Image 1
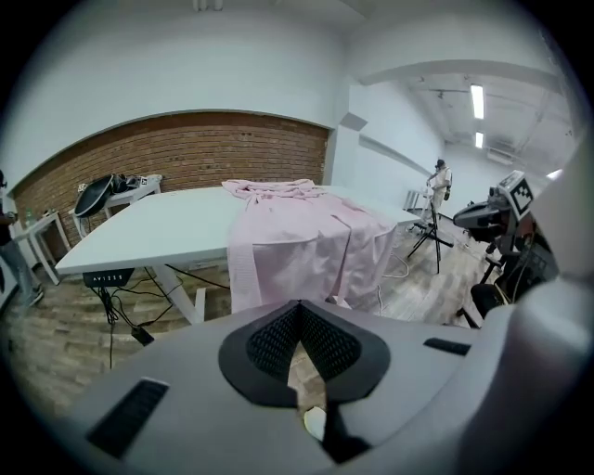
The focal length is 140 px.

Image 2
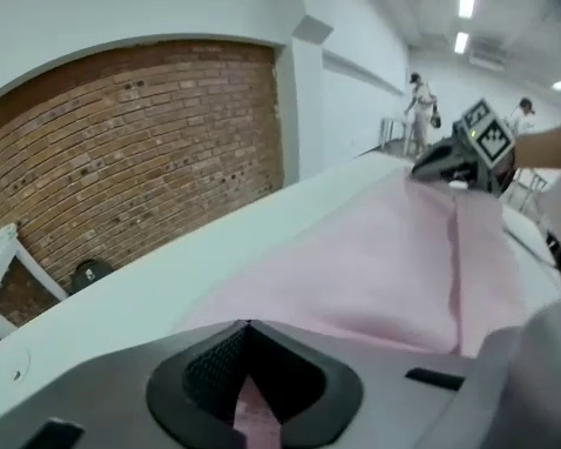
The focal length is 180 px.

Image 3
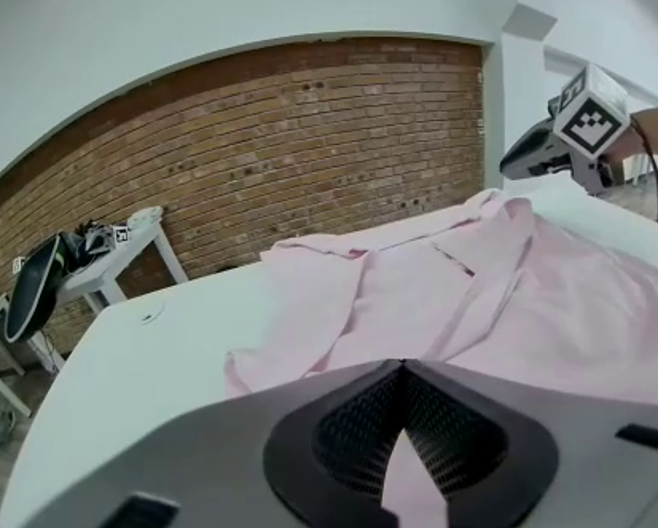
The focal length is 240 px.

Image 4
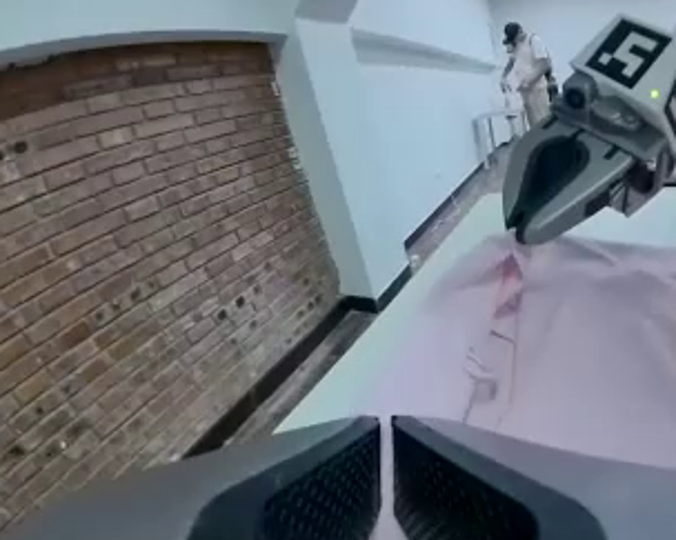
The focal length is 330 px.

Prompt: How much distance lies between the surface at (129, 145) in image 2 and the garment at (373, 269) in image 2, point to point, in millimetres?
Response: 1165

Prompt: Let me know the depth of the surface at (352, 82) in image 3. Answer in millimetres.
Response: 1067

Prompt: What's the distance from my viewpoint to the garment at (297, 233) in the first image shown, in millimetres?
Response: 256

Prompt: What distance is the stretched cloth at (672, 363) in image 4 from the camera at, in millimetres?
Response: 152

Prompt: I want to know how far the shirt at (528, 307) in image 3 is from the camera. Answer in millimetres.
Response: 185

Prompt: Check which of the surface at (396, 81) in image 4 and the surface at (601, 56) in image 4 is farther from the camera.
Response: surface at (396, 81) in image 4

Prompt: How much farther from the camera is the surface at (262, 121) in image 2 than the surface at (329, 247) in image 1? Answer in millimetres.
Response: 1050

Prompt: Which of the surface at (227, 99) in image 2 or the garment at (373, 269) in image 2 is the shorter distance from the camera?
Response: garment at (373, 269) in image 2

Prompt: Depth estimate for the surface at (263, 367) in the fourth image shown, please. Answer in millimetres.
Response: 1402

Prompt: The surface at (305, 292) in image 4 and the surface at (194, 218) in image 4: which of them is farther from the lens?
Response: surface at (305, 292) in image 4

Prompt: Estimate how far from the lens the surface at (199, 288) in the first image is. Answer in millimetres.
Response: 923

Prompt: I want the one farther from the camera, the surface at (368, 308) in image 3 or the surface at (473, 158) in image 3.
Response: surface at (473, 158) in image 3

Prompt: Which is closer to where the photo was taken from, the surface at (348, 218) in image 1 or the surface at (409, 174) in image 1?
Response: surface at (348, 218) in image 1

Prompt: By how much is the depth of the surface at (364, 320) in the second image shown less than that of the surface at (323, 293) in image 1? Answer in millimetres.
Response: 229

